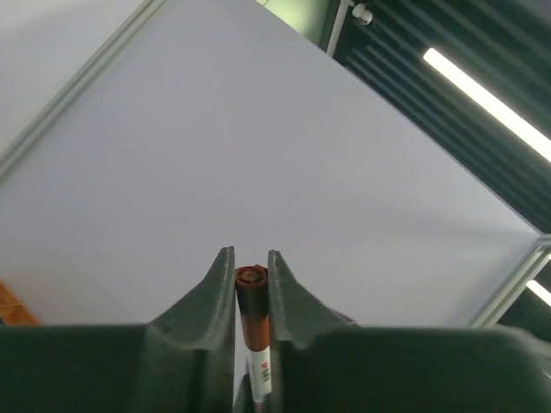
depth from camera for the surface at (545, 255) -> Approximately 80.2 cm.
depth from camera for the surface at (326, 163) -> Approximately 83.7 cm.
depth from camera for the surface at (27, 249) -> Approximately 82.8 cm.
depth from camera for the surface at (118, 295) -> Approximately 81.7 cm.
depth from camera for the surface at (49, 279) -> Approximately 82.1 cm.
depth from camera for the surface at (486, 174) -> Approximately 285.5 cm.
